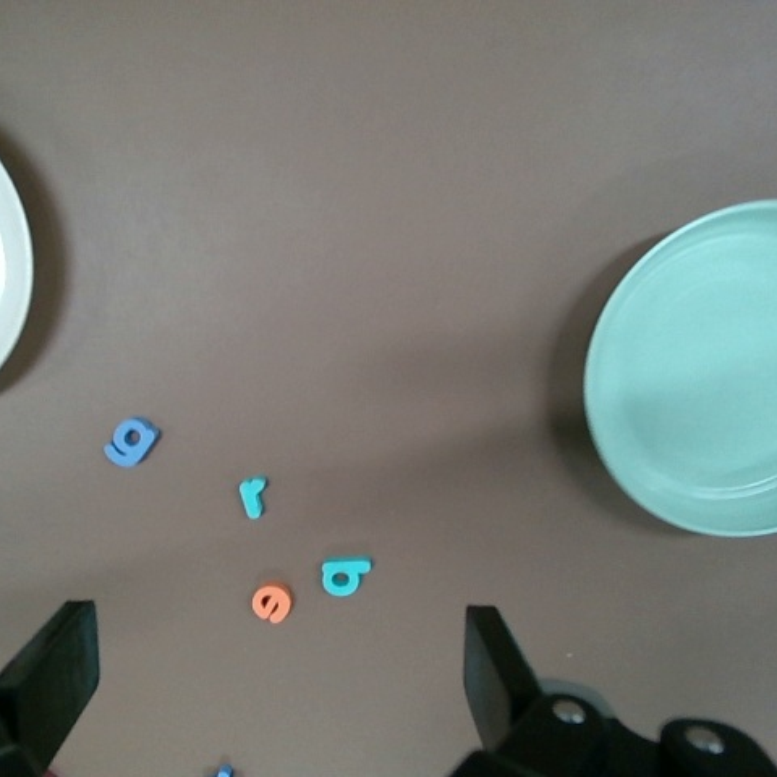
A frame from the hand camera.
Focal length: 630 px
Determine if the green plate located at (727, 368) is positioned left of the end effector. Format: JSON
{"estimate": false}
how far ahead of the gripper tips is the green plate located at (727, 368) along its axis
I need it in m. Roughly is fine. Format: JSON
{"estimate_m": 0.22}
